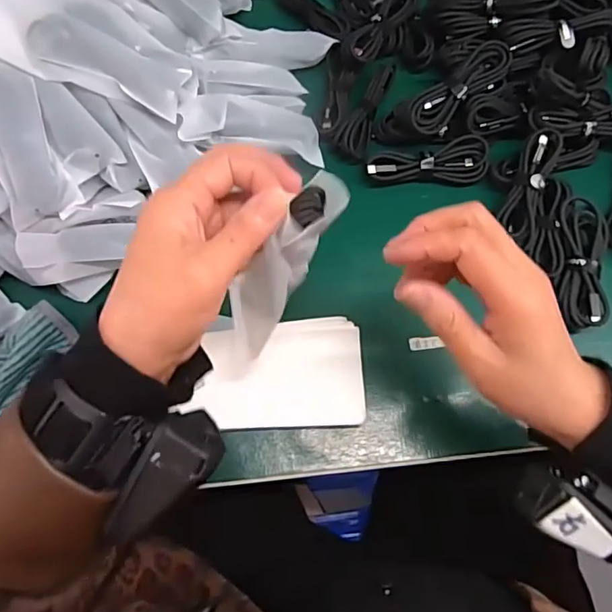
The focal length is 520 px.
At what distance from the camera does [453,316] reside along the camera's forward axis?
0.272 metres

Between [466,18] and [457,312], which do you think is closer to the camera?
[457,312]

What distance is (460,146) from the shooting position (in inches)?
18.11

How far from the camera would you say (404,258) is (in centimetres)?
27.4

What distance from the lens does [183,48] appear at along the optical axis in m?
0.453

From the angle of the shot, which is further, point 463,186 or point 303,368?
point 463,186

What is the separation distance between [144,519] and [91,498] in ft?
0.087

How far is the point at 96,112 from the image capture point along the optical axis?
0.394 metres

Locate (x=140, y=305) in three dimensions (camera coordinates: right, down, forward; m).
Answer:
(-0.074, -0.002, 0.230)

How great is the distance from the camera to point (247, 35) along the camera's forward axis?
1.514 ft

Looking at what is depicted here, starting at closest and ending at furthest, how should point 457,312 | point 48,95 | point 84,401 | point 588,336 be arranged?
point 84,401 → point 457,312 → point 48,95 → point 588,336

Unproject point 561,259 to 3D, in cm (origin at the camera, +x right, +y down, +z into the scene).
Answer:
(21.3, -4.1, 43.1)

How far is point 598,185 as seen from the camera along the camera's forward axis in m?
0.475

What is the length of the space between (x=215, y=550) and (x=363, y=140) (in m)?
0.359

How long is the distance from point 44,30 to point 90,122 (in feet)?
0.242

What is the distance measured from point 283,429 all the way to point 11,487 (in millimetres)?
199

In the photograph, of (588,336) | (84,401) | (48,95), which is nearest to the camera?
(84,401)

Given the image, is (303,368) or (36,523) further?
(303,368)

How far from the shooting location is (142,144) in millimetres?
400

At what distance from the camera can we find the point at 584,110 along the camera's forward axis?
0.458 metres

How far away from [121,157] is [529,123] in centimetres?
36.3

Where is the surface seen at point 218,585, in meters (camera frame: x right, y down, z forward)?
(-0.055, 0.173, 0.356)

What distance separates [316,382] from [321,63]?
322 millimetres
